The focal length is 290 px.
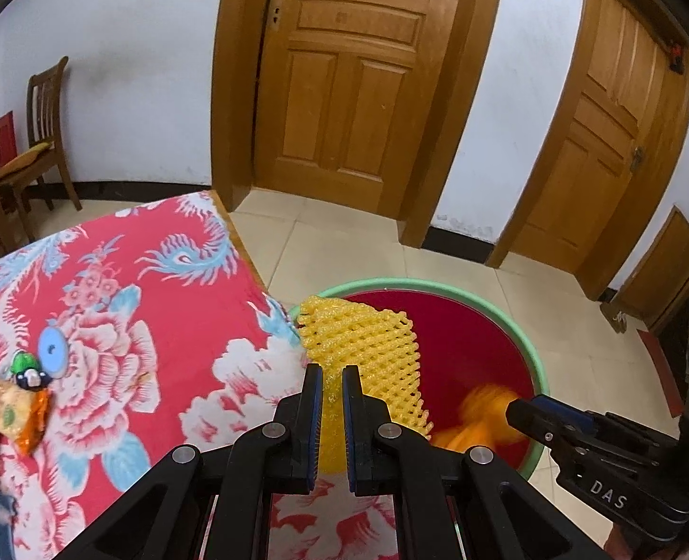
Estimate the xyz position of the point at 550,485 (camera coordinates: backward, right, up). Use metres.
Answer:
(-0.583, 0.668, -0.636)

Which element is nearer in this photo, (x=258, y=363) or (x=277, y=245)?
(x=258, y=363)

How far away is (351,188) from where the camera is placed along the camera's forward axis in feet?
4.615

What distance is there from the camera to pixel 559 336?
1.085 meters

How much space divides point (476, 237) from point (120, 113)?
1.811m

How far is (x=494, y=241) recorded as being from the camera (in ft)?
4.145

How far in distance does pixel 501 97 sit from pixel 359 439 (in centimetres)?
120.7

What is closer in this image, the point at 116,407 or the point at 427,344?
the point at 116,407

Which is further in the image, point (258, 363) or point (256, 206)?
point (256, 206)

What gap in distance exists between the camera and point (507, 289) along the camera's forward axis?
1241 mm

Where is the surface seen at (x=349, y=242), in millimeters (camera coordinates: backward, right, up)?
(-1245, 22, 158)

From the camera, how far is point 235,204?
1280mm

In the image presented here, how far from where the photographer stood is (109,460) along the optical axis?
0.330 feet

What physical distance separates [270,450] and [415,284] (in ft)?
0.826

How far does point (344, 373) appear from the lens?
0.355 feet

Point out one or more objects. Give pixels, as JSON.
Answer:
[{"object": "orange wrapper", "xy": [479, 409]}, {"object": "yellow foam net", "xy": [365, 343]}, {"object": "snack wrapper", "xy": [4, 404]}, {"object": "blue disc", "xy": [53, 352]}]

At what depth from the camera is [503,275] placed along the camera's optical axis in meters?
1.318

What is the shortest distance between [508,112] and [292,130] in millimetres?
955
